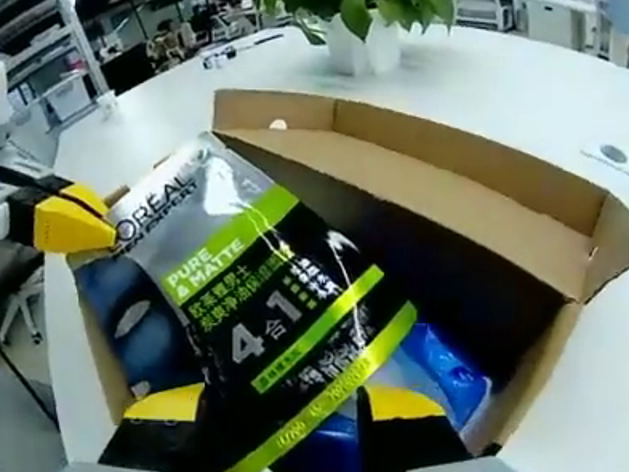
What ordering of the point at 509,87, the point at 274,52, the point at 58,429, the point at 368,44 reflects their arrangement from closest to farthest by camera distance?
1. the point at 58,429
2. the point at 509,87
3. the point at 368,44
4. the point at 274,52

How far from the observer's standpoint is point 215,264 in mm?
144

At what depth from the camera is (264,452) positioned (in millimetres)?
106

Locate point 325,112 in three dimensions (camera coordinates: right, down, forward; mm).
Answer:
(14, -138, 361)

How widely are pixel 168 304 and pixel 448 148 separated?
0.253 m

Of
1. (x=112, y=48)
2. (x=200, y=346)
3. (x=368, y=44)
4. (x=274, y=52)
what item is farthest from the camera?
(x=112, y=48)

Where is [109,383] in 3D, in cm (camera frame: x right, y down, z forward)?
(-9.0, 6.7, 12.0)

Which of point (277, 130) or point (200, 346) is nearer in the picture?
point (200, 346)

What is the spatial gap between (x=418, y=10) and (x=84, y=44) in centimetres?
189.3

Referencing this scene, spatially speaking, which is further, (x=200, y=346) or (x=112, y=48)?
(x=112, y=48)

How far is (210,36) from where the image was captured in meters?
4.379

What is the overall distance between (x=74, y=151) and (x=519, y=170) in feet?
3.383

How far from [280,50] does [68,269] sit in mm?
895

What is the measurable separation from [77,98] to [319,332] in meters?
2.306

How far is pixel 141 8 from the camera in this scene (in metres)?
4.363

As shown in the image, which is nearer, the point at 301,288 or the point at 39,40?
the point at 301,288

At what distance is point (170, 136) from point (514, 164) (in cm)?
56.1

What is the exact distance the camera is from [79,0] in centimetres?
364.6

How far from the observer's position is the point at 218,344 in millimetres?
128

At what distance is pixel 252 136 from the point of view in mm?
263

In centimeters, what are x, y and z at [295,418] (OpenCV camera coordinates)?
(-0.6, 6.9, 11.4)

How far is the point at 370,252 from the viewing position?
186mm

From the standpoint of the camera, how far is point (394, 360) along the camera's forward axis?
5.39 inches
